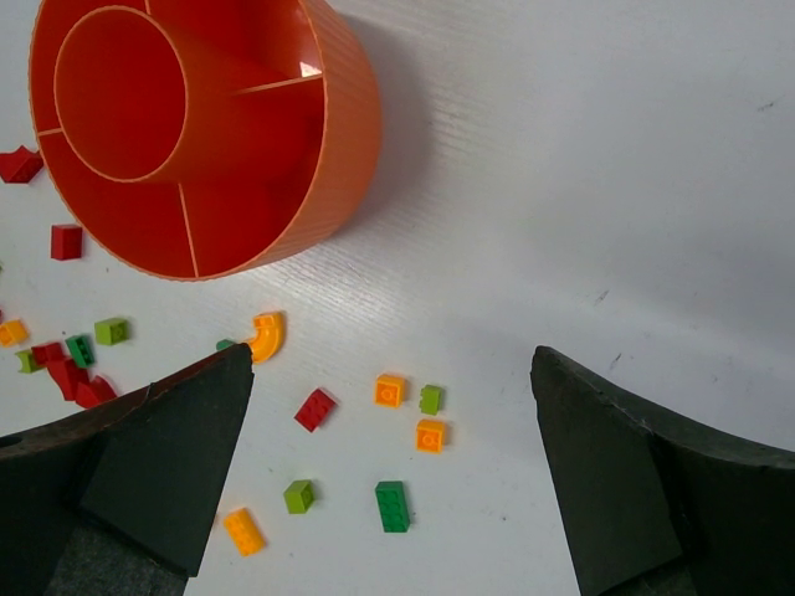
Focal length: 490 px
Question: I want a half-size crop that includes the small green lego at column 112, row 332. Which half do I discard, right or left?
(A) right
(B) left
Answer: (A) right

Question: Would shifting the red lego at column 318, row 404 a little to the right in the picture bring it closer to the small green lego at column 112, row 332 there?
(A) yes
(B) no
Answer: (B) no

Question: When the gripper slides sideways to push the green brick at column 299, row 497, which side of the gripper trails, left or right, from the camera's view?
(A) left
(B) right
Answer: (B) right

